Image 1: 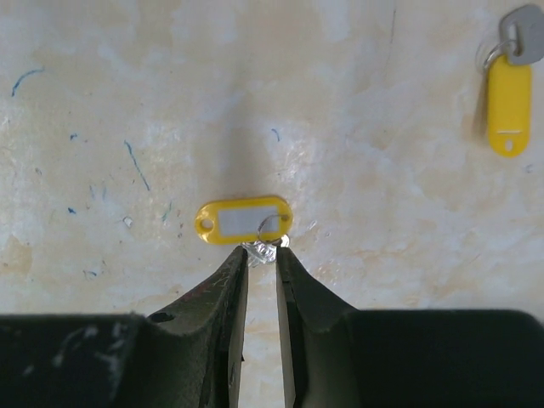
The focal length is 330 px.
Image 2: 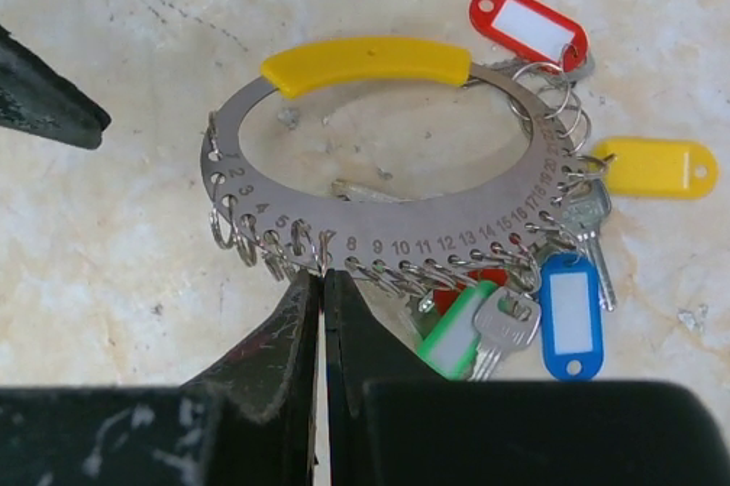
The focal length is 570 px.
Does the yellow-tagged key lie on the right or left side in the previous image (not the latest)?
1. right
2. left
1
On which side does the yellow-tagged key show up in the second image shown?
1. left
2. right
2
